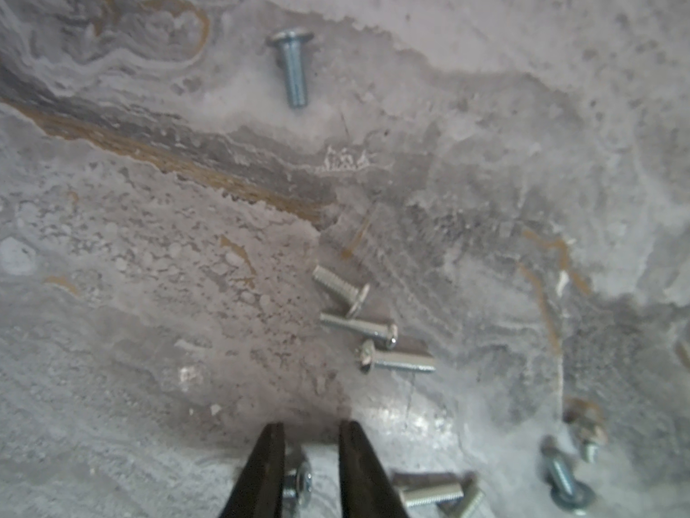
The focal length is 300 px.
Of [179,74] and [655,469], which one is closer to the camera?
[179,74]

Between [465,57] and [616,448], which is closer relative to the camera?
[465,57]

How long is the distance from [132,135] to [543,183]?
11.2 cm

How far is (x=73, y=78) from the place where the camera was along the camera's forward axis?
70mm

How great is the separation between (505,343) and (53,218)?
0.442 feet

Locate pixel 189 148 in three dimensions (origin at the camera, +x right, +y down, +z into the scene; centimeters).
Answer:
(-4.1, -2.7, 7.7)

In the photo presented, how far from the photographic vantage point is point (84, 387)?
84 millimetres

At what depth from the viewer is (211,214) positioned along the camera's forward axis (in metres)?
0.080

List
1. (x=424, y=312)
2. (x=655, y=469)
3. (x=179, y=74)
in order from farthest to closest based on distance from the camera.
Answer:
(x=655, y=469) → (x=424, y=312) → (x=179, y=74)

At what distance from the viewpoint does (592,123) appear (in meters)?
0.090

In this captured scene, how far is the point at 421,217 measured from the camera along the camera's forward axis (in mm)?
88

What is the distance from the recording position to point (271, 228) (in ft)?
0.273

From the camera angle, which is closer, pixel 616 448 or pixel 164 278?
pixel 164 278

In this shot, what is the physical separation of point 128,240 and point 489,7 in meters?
0.110

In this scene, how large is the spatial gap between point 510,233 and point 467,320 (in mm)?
26

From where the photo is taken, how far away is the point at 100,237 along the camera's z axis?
77mm

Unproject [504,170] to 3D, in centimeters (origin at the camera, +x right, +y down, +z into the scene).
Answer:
(4.3, -2.3, 8.9)

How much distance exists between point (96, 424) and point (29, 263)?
0.050m

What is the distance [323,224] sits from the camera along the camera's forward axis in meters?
0.085

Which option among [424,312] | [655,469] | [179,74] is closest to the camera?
[179,74]

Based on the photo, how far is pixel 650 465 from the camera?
11.4 cm

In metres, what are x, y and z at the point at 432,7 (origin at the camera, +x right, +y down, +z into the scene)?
(0.021, -0.058, 0.079)

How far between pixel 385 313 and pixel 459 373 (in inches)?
1.18
